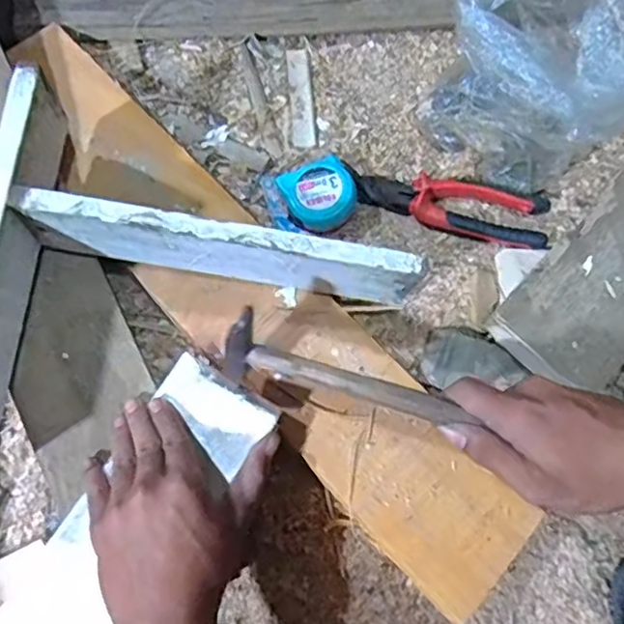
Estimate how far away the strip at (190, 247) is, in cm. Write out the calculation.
Edge pixels: (7, 202), (424, 276)
Real span ≈ 29.4 cm
Span in pixels = √((424 − 7)² + (276 − 202)²) = 424 px
Focal length ≈ 610 px
Depth = focal length × real span / span in pixels = 610 × 29.4 / 424 = 42.3 cm
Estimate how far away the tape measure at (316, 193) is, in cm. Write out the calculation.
Edge pixels: (288, 210), (355, 182)
Real span ≈ 6.2 cm
Span in pixels = √((355 − 288)² + (210 − 182)²) = 73 px
Depth = focal length × real span / span in pixels = 610 × 6.2 / 73 = 51.8 cm
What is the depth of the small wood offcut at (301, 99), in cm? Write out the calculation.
Edge pixels: (298, 49), (305, 149)
Real span ≈ 9.5 cm
Span in pixels = √((305 − 298)² + (149 − 49)²) = 100 px
Depth = focal length × real span / span in pixels = 610 × 9.5 / 100 = 58.0 cm
